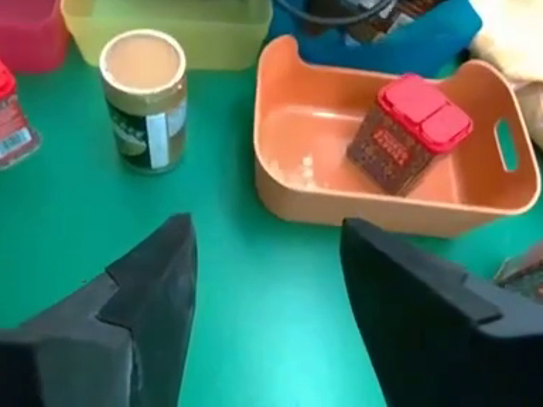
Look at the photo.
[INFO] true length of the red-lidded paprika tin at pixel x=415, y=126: 8.9 centimetres
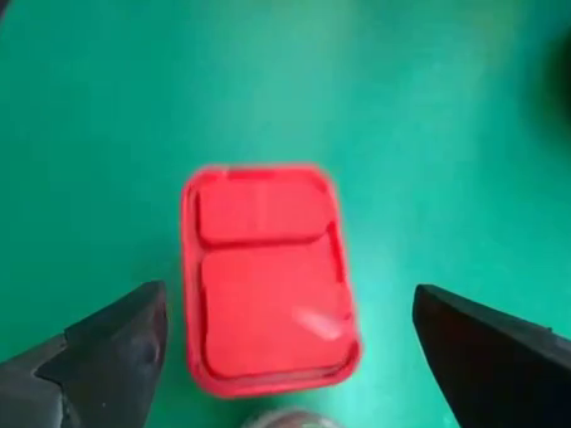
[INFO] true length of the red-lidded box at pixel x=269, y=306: 6.2 centimetres
